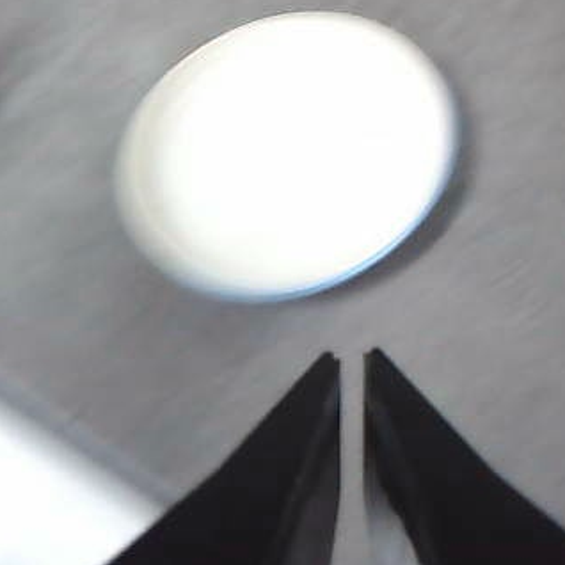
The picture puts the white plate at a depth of 20.4 inches.
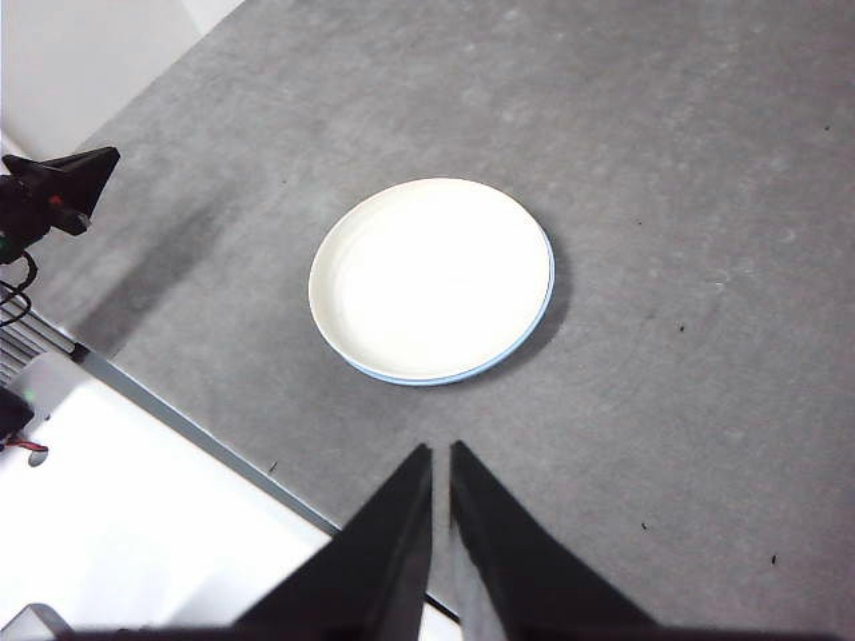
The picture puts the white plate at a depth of 20.5 inches.
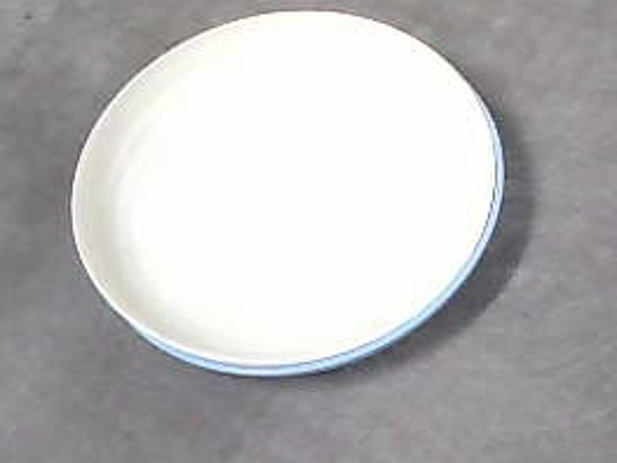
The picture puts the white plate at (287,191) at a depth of 20.4 inches.
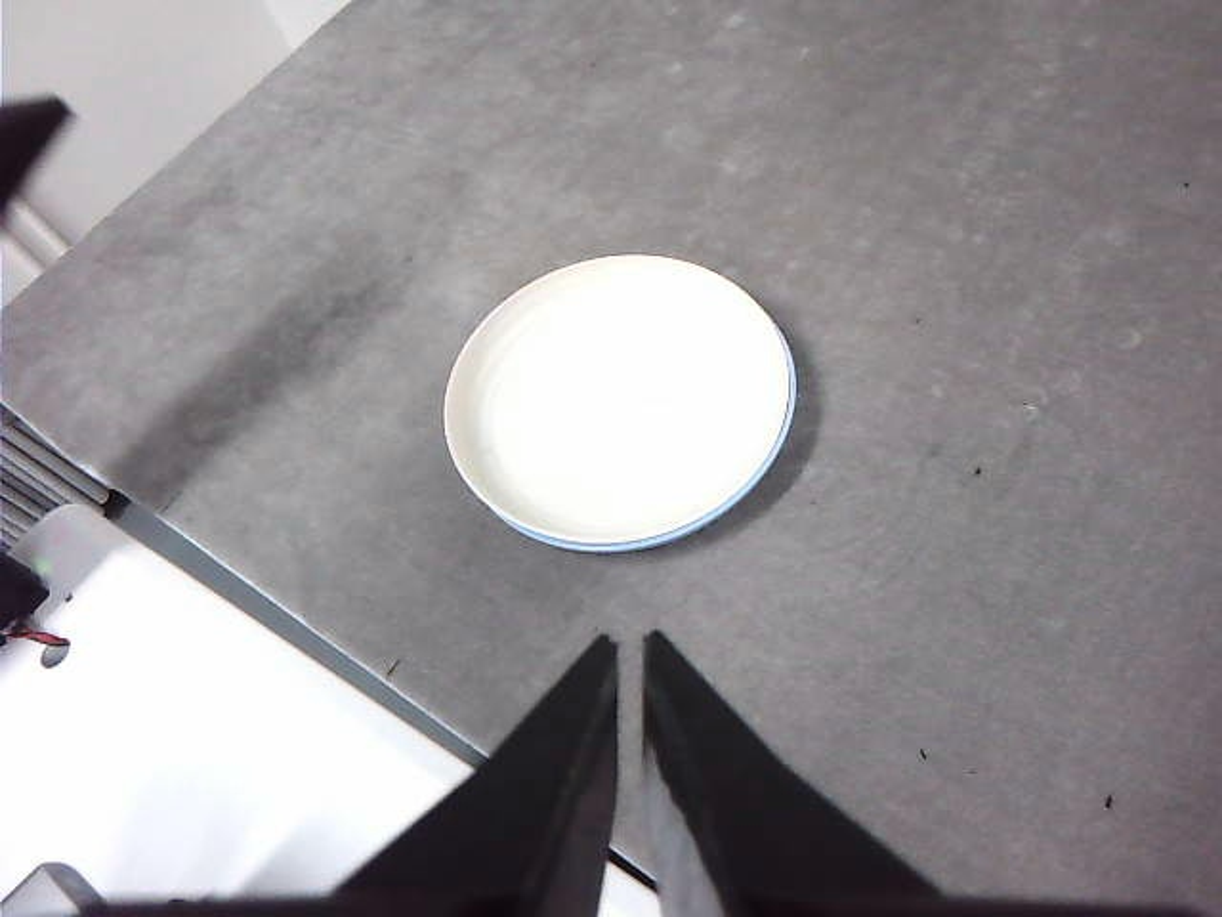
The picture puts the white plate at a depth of 20.5 inches.
